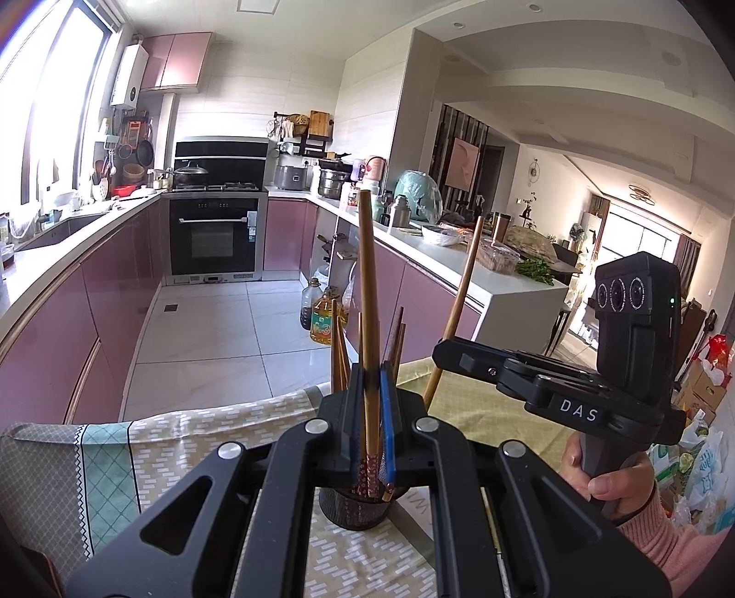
<question>How far is the spot at (309, 376) from where the picture was taken?</question>
<answer>147cm</answer>
<question>I need to know which of the wooden chopstick near (368, 294) and the spot at (281, 320) is farther from the camera. Not visible? Then just say unknown.</question>
<answer>The spot at (281, 320)</answer>
<question>Locate an oven and estimate the distance from the camera (centimetres). Not visible? Then just say unknown.</question>
<answer>(214, 234), 199cm</answer>
<question>Tell me the distance from the viewpoint to the spot at (562, 256).</question>
<answer>234cm</answer>
